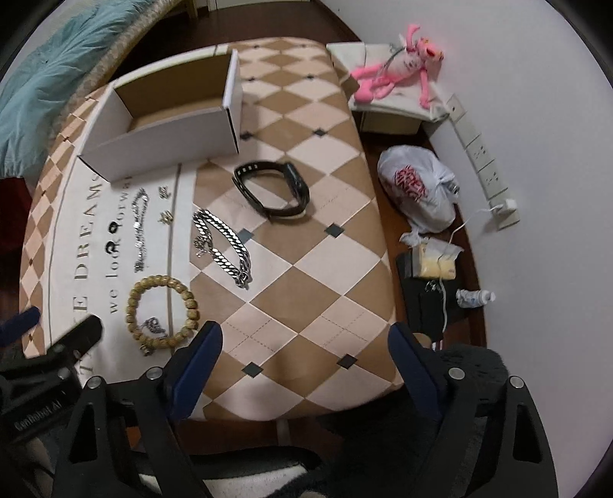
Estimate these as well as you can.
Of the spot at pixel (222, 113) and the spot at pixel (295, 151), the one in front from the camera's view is the spot at pixel (222, 113).
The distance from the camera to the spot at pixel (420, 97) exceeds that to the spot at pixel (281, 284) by 378 millimetres.
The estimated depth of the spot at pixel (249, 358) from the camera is 190 millimetres.
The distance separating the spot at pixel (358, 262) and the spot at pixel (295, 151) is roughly 134 millimetres.
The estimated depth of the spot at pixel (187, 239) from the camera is 207 millimetres.
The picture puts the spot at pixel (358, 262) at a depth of 214 millimetres.
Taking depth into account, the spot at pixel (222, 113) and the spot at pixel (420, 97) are 752 millimetres apart.
